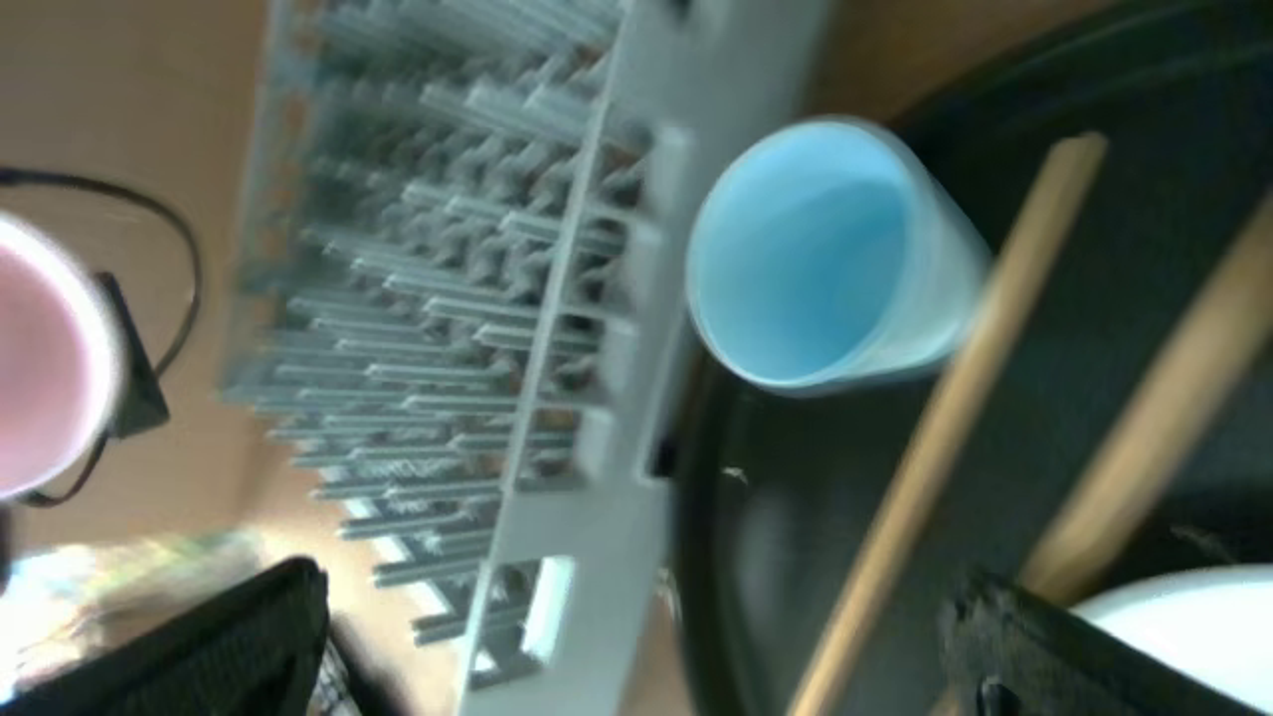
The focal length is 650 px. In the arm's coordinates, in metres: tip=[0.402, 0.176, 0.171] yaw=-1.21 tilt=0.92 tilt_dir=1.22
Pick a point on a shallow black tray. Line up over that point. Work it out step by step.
Shallow black tray: at (1150, 76)
Spot straight below the gripper: (1002, 504)
Error right in the image: about 0.050 m
Error up in the image: about 0.134 m
Image right, in the arm's axes = (cos(yaw), sin(yaw)) = (cos(-1.21), sin(-1.21)) = (0.353, -0.936)
Image up, in the arm's axes = (-sin(yaw), cos(yaw)) = (0.936, 0.353)
Move = error right * image right + error up * image up = 0.050 * (0.353, -0.936) + 0.134 * (0.936, 0.353) = (0.143, 0.001) m
New position = tip + move = (0.402, 0.176) + (0.143, 0.001) = (0.545, 0.177) m
Distance to move = sqrt(0.143^2 + 0.001^2) = 0.143 m
Lined up to begin with (within 0.02 m)? 0.143 >= 0.02, so no
